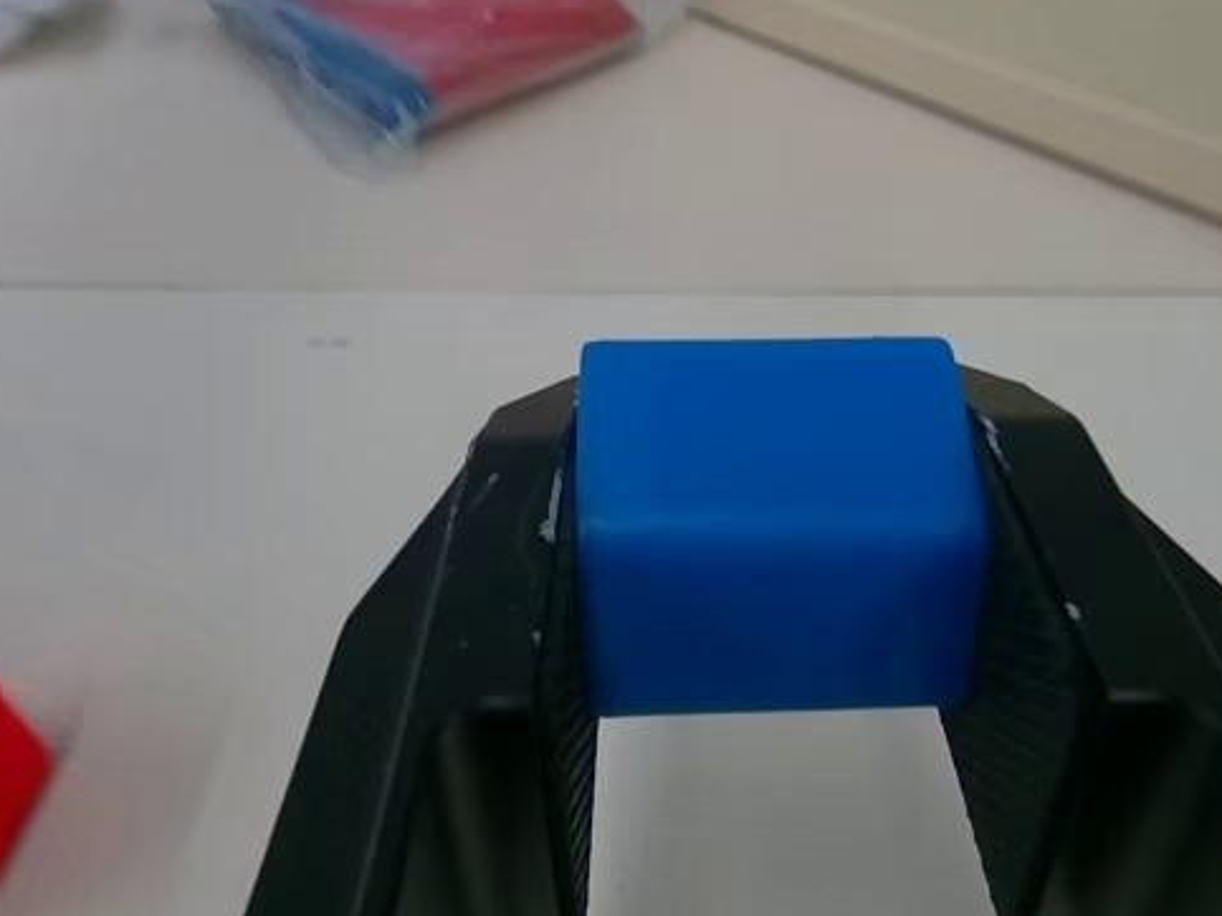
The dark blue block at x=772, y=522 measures 2.8 cm across.
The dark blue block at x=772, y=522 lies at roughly 6.7 cm from the camera.
